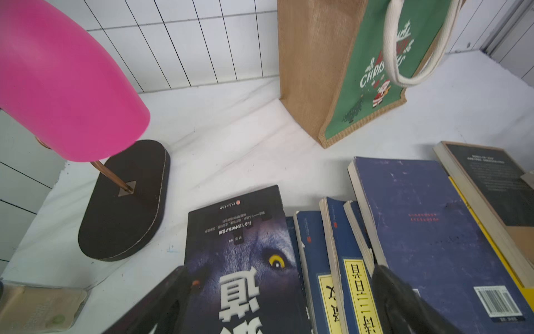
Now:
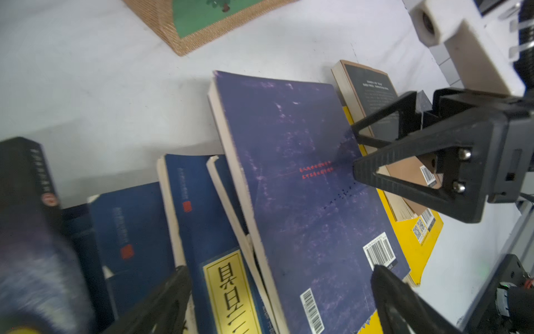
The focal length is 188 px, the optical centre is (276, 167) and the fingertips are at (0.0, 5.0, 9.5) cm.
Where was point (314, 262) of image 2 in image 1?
[420, 275]
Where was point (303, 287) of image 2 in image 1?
[411, 285]
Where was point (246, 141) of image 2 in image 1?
[371, 193]
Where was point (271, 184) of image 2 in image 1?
[387, 218]
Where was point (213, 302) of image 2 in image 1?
[349, 282]
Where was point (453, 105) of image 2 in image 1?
out of view
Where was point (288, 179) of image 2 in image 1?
[399, 218]
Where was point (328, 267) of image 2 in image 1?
[434, 284]
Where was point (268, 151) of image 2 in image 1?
[385, 200]
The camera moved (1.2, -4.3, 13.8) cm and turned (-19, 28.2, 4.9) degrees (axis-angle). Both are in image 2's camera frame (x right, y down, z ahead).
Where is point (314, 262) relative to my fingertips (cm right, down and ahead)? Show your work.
Match in image 1: (420, 275)
Lens distortion: small
Corrected for the turn = (420, 275) rotated by (19, -28.2, -4.9) degrees = (303, 185)
Disparity in y = 185 - 262 = -77 px
Pixels from centre = 185 - 167 = 18 px
Depth = (focal length * move down - pixels from centre * move ahead) / disparity = (188 * (-4.3) - 18 * 13.8) / (-77) = (-808.4 - 248.4) / (-77) = -1056.8 / (-77) = 13.7 cm
Right of the camera ≈ 2.8 cm
Down from the camera ≈ 6.5 cm
From the fingertips = (right, down, depth) - fingertips = (2.8, 6.5, 13.7) - (0.0, 5.0, 9.5) = (2.8, 1.5, 4.2) cm
Would the fingertips close on that exact spot? no
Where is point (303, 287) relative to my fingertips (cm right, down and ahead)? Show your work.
Match in image 1: (411, 285)
Lens distortion: small
Corrected for the turn = (411, 285) rotated by (19, -28.2, -4.9) degrees = (297, 193)
Disparity in y = 193 - 287 = -94 px
Pixels from centre = 193 - 167 = 26 px
Depth = (focal length * move down - pixels from centre * move ahead) / disparity = (188 * (-4.3) - 26 * 13.8) / (-94) = (-808.4 - 358.8) / (-94) = -1167.2 / (-94) = 12.4 cm
Right of the camera ≈ 1.8 cm
Down from the camera ≈ 7.4 cm
From the fingertips = (right, down, depth) - fingertips = (1.8, 7.4, 12.4) - (0.0, 5.0, 9.5) = (1.8, 2.4, 2.9) cm
Would the fingertips close on that exact spot? no
